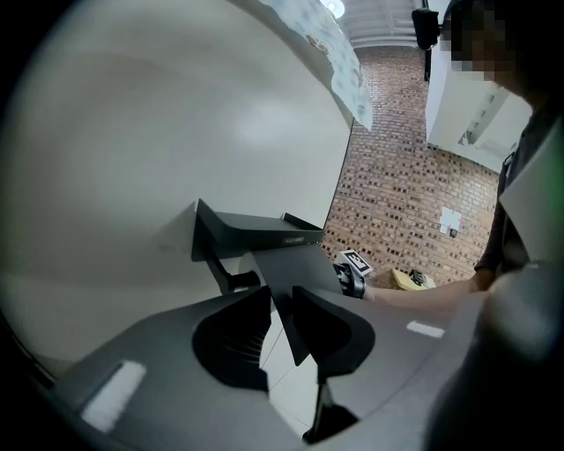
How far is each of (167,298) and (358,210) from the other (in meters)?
2.196

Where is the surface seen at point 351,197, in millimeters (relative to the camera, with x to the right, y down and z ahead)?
(1088, -417, 1967)

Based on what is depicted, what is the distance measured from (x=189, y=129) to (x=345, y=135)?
1.498 ft

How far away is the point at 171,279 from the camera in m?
0.162

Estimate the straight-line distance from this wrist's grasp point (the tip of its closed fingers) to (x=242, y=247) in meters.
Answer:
0.056

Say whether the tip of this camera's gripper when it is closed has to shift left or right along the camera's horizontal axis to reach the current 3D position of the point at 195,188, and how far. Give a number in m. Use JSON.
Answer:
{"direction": "left", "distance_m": 0.125}

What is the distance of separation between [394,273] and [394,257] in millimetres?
244

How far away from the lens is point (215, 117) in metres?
0.139

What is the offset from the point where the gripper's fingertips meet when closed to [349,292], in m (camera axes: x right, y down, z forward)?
(0.106, 0.064, 0.090)

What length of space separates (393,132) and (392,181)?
91.0cm

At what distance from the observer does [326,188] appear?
1.289 ft

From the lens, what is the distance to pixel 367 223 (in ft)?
5.764

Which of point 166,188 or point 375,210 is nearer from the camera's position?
point 166,188

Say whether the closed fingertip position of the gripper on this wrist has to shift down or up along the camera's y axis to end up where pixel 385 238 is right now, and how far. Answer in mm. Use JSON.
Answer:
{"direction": "down", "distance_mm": 145}

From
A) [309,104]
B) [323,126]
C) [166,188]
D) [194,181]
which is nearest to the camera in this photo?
[166,188]

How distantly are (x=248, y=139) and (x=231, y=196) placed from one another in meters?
0.095

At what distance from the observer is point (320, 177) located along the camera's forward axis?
352 millimetres

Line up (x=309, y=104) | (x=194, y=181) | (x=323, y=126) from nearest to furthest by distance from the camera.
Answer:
(x=194, y=181) < (x=309, y=104) < (x=323, y=126)

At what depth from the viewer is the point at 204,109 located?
0.410 ft

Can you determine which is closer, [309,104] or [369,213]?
[309,104]

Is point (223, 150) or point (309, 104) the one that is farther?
point (309, 104)

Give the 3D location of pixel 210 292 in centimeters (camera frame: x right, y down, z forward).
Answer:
(-13.9, 13.2, 21.9)

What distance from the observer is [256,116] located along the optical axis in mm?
175

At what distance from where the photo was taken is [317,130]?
0.283 metres

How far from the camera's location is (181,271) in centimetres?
17.1

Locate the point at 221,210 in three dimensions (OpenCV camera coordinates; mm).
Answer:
(-94, -21, 194)

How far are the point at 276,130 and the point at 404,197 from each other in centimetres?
207.7
